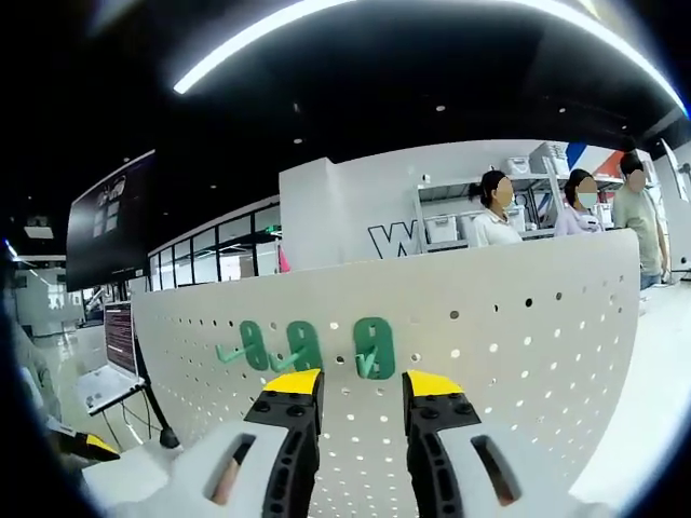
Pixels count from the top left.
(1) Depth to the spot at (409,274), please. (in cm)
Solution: 13.4
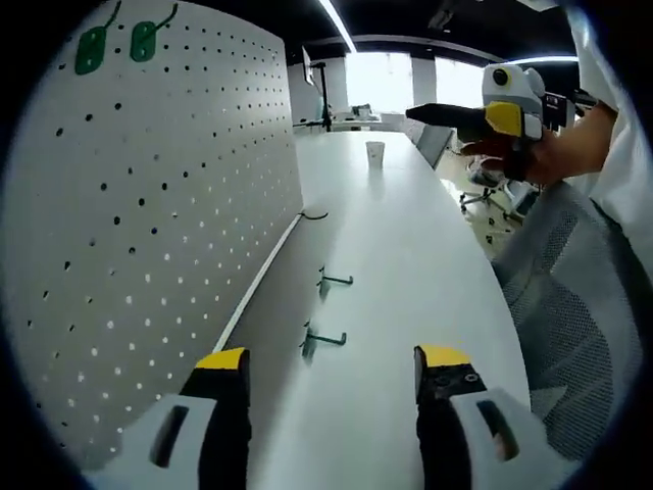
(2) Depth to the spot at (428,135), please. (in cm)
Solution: 91.8
